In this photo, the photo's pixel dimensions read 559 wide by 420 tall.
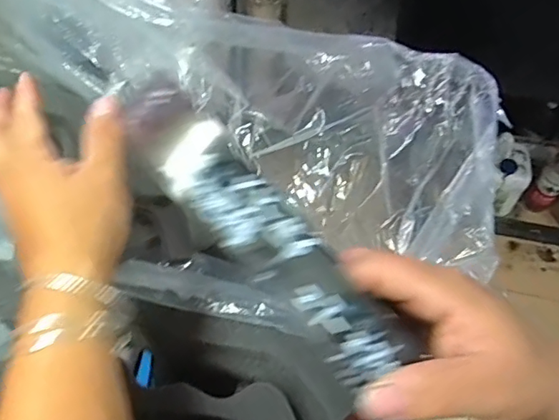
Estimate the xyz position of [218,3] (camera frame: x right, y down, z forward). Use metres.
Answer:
(-0.177, -0.602, 1.541)

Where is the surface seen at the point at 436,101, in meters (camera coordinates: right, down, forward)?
(0.177, -0.122, 0.595)

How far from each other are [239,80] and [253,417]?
12.93 inches

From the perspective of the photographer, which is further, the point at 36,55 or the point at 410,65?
the point at 410,65

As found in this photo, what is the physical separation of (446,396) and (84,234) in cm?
20.7

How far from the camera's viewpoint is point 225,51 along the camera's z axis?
1.745ft

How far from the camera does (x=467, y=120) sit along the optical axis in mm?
563

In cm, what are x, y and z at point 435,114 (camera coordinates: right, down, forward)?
(17.4, -10.7, 58.9)

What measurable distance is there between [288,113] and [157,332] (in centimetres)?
26.4

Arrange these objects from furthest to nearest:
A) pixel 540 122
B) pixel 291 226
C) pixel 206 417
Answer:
pixel 540 122 → pixel 206 417 → pixel 291 226

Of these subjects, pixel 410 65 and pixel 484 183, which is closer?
pixel 484 183

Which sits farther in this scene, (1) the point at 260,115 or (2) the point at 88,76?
(1) the point at 260,115

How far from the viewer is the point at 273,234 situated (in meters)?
0.230

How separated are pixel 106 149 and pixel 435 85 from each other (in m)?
0.408

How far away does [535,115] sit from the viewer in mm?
1966

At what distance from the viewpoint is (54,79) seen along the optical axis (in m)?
0.481

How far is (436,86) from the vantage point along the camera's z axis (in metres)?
0.592

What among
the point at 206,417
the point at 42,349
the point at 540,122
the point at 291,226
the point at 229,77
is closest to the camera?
the point at 291,226

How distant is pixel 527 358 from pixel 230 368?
0.782 ft

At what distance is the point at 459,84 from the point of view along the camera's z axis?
580mm

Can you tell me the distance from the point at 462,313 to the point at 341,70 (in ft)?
1.189

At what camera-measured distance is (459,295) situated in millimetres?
244

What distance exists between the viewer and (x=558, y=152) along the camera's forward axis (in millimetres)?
1779
